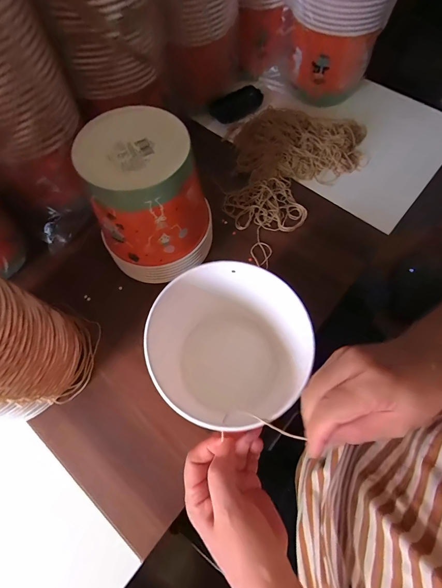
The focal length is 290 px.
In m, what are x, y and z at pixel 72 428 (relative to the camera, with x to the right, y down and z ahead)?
(-0.189, 0.170, 0.371)

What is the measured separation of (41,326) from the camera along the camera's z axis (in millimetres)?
340

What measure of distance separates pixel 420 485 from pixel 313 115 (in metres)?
0.693

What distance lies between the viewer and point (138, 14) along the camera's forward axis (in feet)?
1.194

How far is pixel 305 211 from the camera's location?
50.0cm

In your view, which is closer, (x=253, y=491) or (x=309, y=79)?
(x=253, y=491)

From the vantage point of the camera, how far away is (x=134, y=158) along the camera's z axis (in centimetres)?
33.1

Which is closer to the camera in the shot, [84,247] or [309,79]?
[84,247]

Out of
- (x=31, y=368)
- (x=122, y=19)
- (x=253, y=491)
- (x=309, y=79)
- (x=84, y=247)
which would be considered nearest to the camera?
(x=253, y=491)

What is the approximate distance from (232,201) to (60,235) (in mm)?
299

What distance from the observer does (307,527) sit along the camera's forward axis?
40.5 centimetres

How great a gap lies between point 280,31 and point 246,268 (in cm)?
51.6

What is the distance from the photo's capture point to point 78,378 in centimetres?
40.2

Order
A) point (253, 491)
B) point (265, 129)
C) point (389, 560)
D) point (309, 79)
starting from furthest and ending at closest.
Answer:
point (309, 79), point (265, 129), point (253, 491), point (389, 560)

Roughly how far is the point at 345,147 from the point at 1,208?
1.933ft

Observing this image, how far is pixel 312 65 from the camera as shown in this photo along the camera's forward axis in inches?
22.00

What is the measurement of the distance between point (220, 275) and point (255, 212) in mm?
222

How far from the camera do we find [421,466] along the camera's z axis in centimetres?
25.6

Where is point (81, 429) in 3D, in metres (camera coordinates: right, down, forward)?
(-0.177, 0.172, 0.372)

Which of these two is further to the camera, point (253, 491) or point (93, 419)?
point (93, 419)

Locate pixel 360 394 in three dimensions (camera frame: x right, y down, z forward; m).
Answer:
(0.095, 0.069, 0.200)

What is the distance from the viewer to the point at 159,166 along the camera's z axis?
32.0 cm

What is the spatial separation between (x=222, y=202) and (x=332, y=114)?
36.8cm
